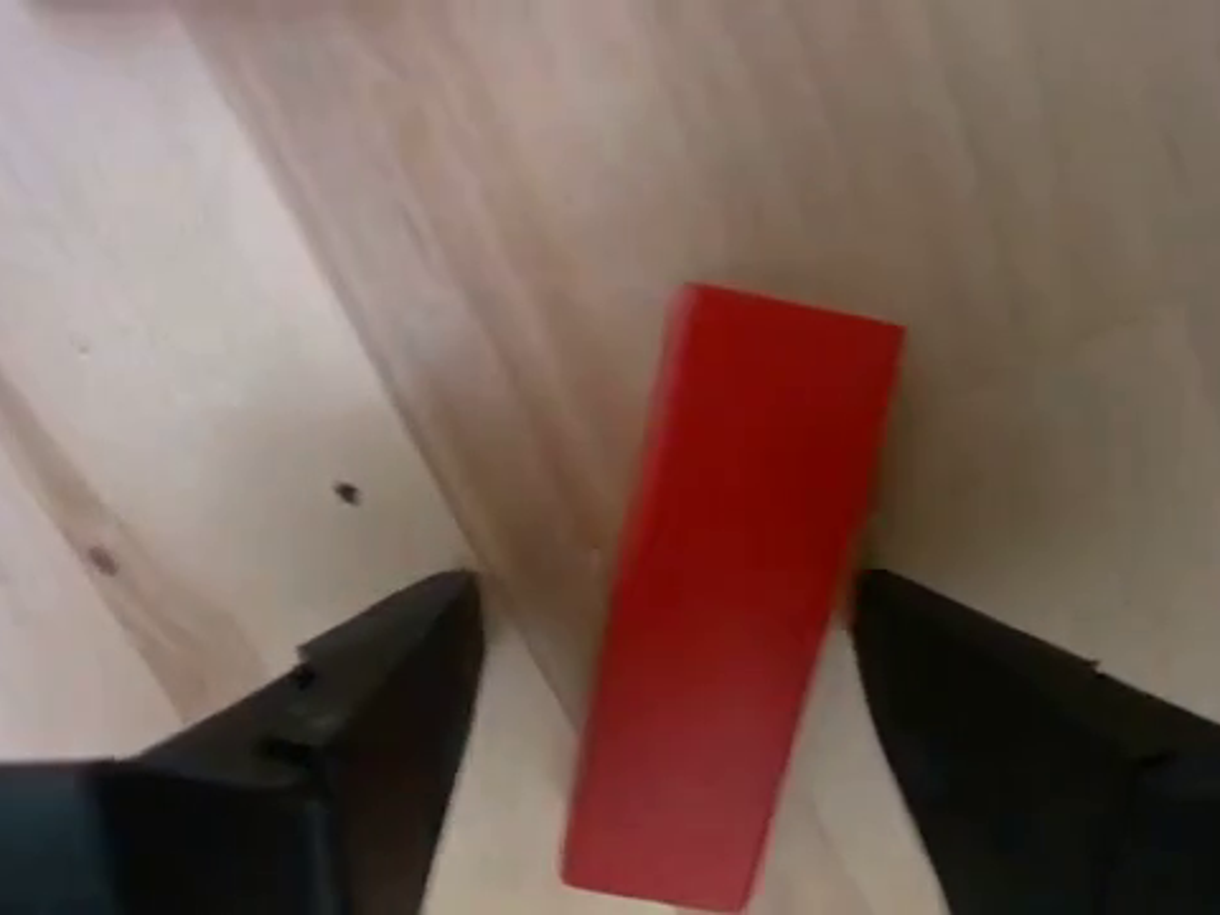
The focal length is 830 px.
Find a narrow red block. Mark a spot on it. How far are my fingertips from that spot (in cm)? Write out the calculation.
Where the fingertips would meet: pixel (685, 609), depth ≈ 11.0 cm
Narrow red block: pixel (781, 369), depth ≈ 9.0 cm
Ahead = object depth − fingertip depth = 9.0 − 11.0 = -2.0 cm
Right of the fingertips ≈ 0.9 cm
Down from the fingertips ≈ -2.9 cm
Distance = √(ahead² + right² + down²) = √((-2.0)² + 0.9² + (-2.9)²) = 3.6 cm
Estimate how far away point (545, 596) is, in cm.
10.7
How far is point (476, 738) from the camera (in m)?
0.11
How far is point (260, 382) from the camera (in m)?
0.10
